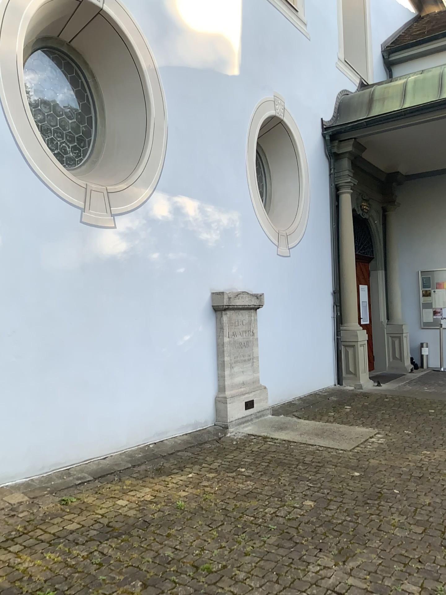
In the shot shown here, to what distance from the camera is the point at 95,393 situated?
14.2 feet

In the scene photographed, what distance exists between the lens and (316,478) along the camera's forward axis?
396 centimetres

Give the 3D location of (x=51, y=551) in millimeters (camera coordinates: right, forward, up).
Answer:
(-962, 2783, -1462)

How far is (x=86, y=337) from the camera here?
429 cm

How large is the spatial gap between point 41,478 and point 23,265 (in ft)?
5.46

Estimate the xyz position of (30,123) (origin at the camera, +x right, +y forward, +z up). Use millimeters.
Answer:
(-1537, 3959, 1344)

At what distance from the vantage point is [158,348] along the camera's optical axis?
492cm

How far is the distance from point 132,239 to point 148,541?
2787mm

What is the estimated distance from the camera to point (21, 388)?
12.3 ft

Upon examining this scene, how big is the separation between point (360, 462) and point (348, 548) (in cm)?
165

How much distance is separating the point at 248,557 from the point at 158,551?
1.68 ft

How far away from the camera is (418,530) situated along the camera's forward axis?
304 centimetres

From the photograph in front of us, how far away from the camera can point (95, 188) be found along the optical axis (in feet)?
14.7

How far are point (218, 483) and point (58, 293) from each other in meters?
2.00

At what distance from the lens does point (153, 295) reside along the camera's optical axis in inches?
194

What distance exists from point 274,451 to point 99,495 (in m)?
1.78

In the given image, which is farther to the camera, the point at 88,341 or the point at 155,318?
the point at 155,318

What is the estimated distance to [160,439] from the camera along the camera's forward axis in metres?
4.85

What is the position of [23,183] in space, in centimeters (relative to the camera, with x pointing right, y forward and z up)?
(-155, 386, 84)
